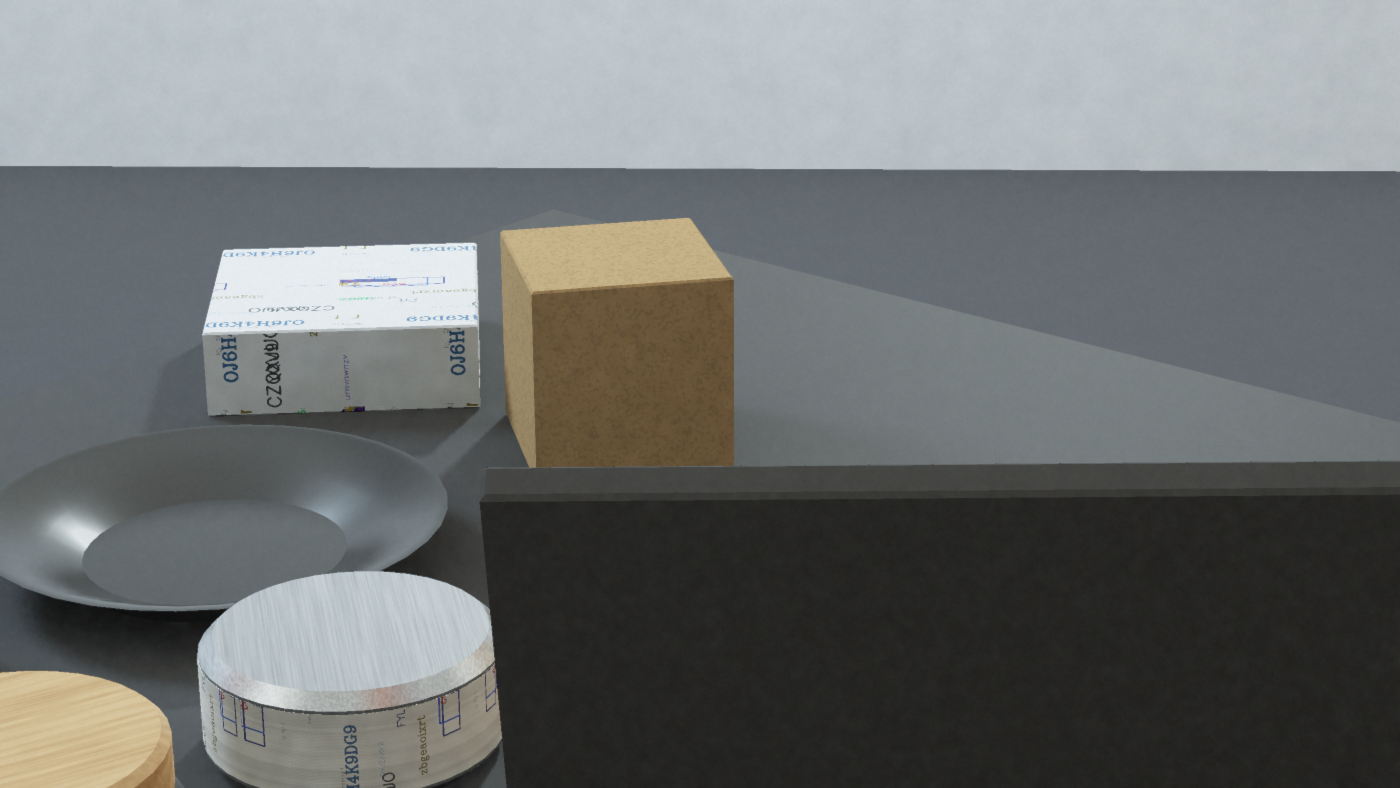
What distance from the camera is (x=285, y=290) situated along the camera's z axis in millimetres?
1080

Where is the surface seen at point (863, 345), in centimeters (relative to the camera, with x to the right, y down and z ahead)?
(6.3, -1.9, 111.6)

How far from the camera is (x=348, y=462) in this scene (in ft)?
3.180

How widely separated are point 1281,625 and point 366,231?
3.503 m

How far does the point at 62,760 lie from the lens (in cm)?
58.9

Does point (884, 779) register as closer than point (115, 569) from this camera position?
Yes

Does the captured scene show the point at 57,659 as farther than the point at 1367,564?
Yes

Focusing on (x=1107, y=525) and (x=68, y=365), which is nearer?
(x=1107, y=525)

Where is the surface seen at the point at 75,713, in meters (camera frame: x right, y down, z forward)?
(-0.132, 0.068, 0.609)

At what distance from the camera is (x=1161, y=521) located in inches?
20.96

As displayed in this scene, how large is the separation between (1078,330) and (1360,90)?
2.825ft

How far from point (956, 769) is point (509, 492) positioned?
12.8 centimetres

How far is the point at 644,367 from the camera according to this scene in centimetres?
97.8

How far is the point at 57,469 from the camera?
95.7 cm

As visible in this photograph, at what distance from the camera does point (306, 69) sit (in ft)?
13.934

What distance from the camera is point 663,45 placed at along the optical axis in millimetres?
4218

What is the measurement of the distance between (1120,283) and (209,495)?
2.906 m
